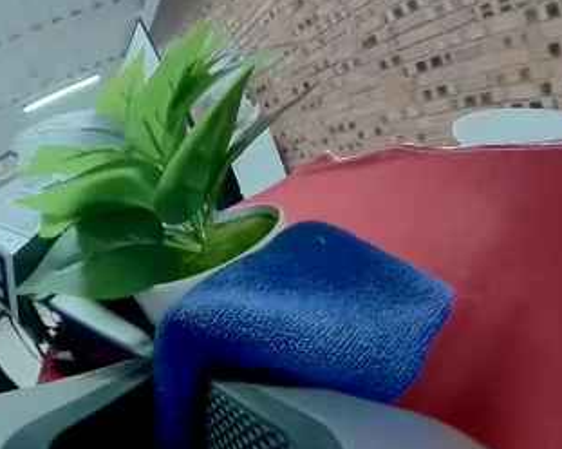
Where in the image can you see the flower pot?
(174,290)

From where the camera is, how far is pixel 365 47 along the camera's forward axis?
1.51 meters

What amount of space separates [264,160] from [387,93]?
1.14 meters

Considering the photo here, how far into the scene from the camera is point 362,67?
1.60 metres

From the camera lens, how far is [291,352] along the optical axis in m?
0.10

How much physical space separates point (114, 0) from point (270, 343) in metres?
4.69

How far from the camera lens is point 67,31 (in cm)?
248.7

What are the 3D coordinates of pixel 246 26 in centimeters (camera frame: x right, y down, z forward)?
(-17.5, -163.6, 201.3)

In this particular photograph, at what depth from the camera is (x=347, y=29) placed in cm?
151.2

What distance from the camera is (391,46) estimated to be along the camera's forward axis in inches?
55.18

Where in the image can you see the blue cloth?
(327, 314)

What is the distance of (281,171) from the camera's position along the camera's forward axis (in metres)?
2.48

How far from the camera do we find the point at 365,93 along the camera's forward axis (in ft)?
5.51

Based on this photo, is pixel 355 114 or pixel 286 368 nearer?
pixel 286 368

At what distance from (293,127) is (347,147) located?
528 mm

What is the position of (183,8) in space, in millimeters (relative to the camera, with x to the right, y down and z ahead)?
(-869, -2376, 2400)

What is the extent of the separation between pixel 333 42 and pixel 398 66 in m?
0.45
